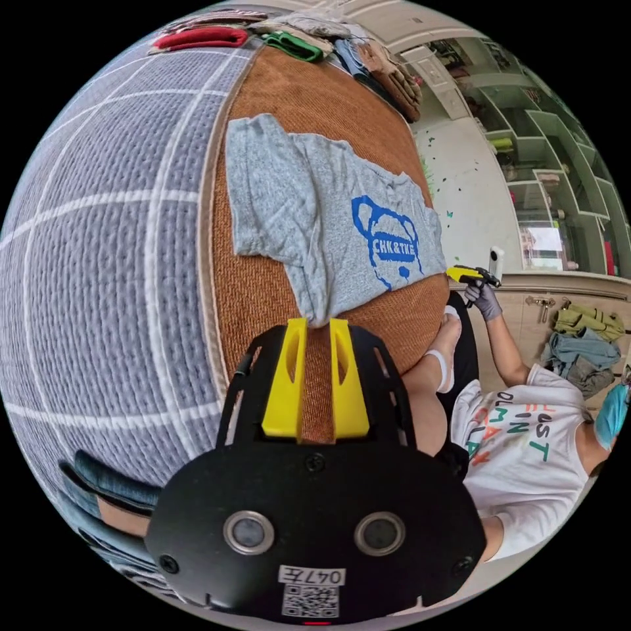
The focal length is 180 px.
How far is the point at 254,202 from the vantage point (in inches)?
10.49

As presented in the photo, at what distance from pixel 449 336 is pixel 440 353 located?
0.115 metres

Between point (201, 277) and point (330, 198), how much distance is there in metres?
0.318

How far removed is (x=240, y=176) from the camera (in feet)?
0.795

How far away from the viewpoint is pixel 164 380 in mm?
199

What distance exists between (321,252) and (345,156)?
0.331 m

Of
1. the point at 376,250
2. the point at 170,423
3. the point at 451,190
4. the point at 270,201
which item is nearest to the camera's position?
the point at 170,423

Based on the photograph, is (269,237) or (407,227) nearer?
(269,237)

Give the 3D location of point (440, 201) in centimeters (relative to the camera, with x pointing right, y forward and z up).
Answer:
(171.7, 191.8, 167.0)

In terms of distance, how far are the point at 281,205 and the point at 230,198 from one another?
0.304 feet

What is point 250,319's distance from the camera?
0.281 m

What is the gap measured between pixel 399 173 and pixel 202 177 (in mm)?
768

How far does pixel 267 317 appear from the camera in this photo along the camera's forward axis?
0.986 ft

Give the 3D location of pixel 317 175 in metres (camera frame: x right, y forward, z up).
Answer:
(0.000, 0.331, 0.319)

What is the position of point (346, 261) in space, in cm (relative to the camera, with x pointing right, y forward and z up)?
(6.5, 39.7, 13.2)

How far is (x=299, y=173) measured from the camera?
11.48 inches

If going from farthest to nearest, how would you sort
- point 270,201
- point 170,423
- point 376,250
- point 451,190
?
point 451,190, point 376,250, point 270,201, point 170,423

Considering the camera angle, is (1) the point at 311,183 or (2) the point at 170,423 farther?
(1) the point at 311,183

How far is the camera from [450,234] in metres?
1.961

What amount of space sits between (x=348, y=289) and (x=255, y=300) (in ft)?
0.667

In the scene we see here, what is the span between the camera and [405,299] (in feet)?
1.878

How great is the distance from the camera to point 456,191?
1.682 meters

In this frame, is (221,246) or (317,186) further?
(317,186)
